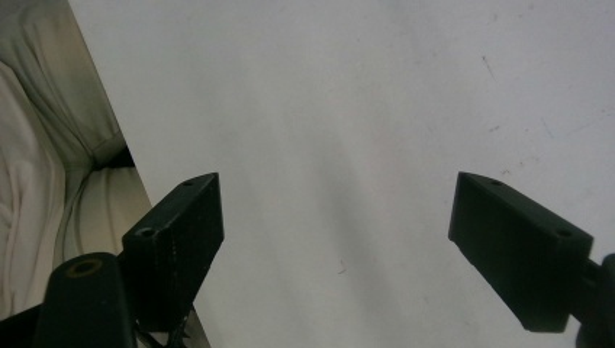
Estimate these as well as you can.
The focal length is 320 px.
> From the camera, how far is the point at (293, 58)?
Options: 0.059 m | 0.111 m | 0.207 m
0.207 m
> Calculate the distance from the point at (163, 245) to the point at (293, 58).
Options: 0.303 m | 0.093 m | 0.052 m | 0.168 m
0.168 m
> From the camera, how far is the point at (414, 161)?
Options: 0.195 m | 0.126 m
0.195 m
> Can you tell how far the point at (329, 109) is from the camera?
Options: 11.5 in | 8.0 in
8.0 in
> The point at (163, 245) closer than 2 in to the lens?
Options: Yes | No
No
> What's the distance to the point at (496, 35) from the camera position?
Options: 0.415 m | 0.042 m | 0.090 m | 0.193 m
0.193 m
